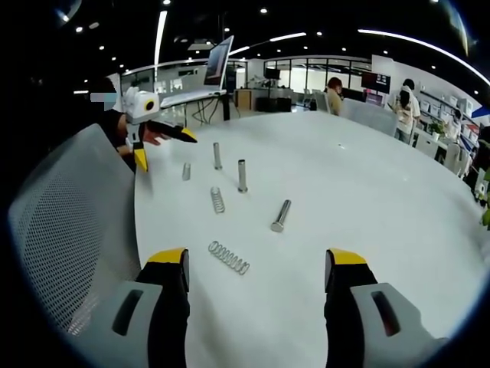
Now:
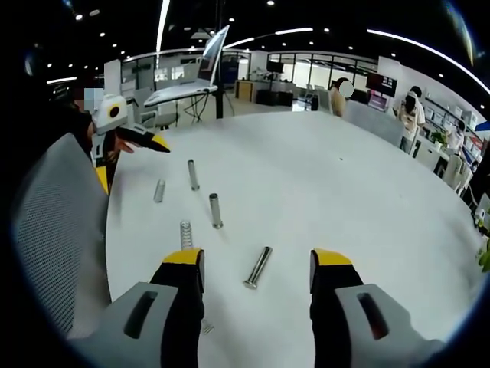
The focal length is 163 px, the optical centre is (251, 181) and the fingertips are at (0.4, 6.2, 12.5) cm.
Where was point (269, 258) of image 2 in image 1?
[289, 207]
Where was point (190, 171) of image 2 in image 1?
[215, 152]
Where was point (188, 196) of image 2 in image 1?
[213, 174]
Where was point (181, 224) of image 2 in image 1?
[211, 190]
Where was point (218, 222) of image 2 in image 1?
[243, 188]
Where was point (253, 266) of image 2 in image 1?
[277, 214]
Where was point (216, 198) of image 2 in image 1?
[243, 162]
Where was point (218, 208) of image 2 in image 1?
[244, 174]
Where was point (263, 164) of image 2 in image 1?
[274, 150]
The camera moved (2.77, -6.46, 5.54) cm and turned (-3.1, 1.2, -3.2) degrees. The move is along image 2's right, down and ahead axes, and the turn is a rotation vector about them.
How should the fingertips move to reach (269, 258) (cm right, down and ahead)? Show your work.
In image 1: (289, 207)
Lens distortion: too large to triangulate
Estimated depth ~ 18.9 cm
Right of the camera ~ 2.3 cm
Down from the camera ~ 9.7 cm
Offset = (right, down, depth) - fingertips = (2.3, 9.7, 18.9) - (0.4, 6.2, 12.5) = (1.9, 3.5, 6.4) cm
Between the fingers? no
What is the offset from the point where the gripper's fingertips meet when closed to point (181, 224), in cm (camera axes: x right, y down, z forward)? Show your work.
In image 1: (211, 190)
Lens distortion: too large to triangulate
Estimated depth ~ 22.2 cm
Right of the camera ~ -10.4 cm
Down from the camera ~ 6.4 cm
Offset = (right, down, depth) - fingertips = (-10.4, 6.4, 22.2) - (0.4, 6.2, 12.5) = (-10.8, 0.2, 9.7) cm
Between the fingers? no
